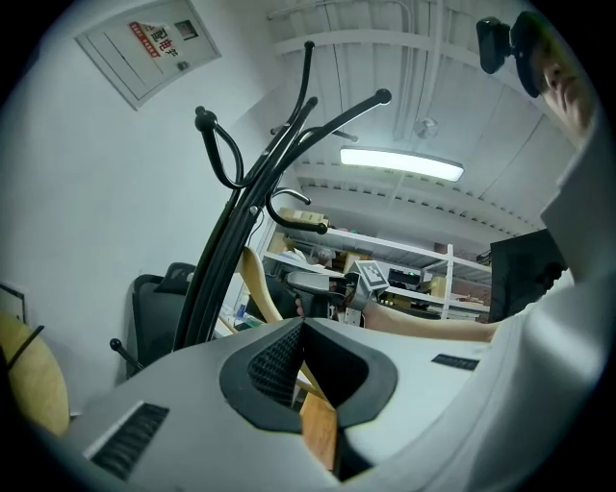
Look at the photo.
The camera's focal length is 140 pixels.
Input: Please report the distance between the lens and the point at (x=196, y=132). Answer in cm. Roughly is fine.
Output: 53 cm
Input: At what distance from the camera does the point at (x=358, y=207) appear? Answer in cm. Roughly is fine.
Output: 227 cm
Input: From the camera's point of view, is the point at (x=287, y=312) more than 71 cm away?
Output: yes
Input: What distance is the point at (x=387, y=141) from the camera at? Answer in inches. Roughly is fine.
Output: 53 in
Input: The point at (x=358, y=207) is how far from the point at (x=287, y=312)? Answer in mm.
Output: 1930 mm
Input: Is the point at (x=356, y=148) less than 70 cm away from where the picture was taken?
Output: no
